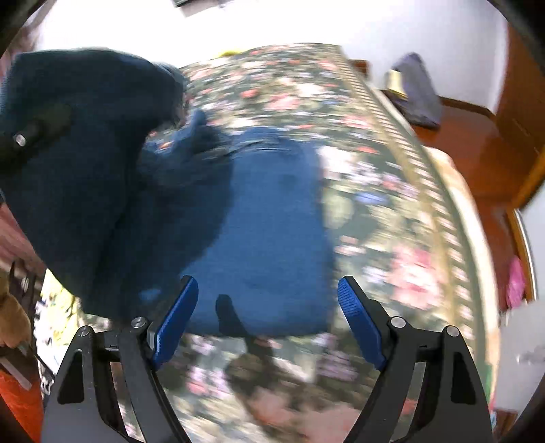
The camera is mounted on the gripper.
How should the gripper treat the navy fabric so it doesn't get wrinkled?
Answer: Hold it gently by an edge and lay it down slowly, smoothing it flat as it goes.
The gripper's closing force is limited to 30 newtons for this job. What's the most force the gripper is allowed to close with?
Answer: It may close with at most 30 newtons.
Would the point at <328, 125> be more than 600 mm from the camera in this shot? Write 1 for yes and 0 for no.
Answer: 0
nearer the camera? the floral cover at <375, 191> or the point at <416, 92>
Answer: the floral cover
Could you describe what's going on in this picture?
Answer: A gripper with dark jaws reaches over a surface spread with a floral cover, where navy fabric is laid out. Part of the fabric is raised up close to the camera on the left. A reddish-brown floor shows off to the right.
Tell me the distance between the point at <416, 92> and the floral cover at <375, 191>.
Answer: 1200 mm
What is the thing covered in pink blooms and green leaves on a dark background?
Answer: It's a floral cover spread across the surface.
